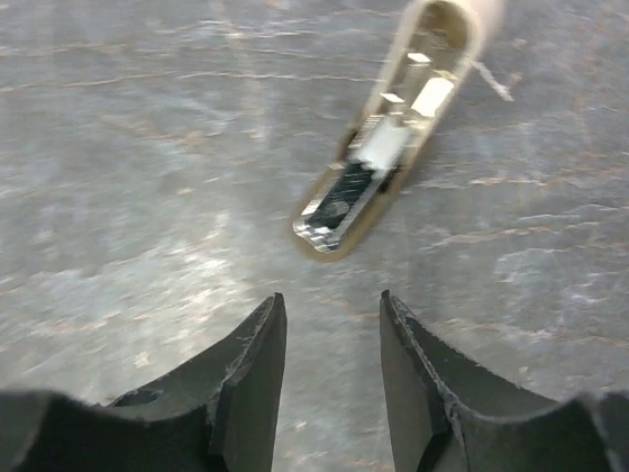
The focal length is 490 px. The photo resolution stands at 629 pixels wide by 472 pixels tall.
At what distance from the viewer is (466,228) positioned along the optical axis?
0.19 metres

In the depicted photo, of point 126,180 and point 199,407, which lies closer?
point 199,407

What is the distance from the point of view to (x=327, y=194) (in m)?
0.19

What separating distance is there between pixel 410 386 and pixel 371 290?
0.11m

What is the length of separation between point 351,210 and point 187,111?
8.3cm

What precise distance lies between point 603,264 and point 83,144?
222mm

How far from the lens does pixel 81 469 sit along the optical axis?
0.04m

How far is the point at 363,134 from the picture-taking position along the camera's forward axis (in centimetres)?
18.1

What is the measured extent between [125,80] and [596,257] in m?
0.21

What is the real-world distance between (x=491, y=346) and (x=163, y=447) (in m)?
0.17

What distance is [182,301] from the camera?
20.7 centimetres

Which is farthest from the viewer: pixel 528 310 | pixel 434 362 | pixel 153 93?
pixel 153 93

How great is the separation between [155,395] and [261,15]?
0.18 meters

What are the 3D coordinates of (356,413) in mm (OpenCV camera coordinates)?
(17, 72, 196)

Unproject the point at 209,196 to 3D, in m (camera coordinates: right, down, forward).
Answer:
(-0.044, -0.017, 0.208)

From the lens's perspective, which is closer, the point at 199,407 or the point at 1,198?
the point at 199,407

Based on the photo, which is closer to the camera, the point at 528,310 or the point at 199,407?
the point at 199,407

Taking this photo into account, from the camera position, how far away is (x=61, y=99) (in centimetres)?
21.8

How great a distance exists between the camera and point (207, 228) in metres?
0.21

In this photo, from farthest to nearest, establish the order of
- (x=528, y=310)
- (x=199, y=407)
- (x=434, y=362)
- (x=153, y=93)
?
(x=153, y=93)
(x=528, y=310)
(x=434, y=362)
(x=199, y=407)

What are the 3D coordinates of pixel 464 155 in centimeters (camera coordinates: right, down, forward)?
(6.1, -3.2, 19.4)

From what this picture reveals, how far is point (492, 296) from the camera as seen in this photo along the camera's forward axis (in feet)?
0.62

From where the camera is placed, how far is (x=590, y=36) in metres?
0.19
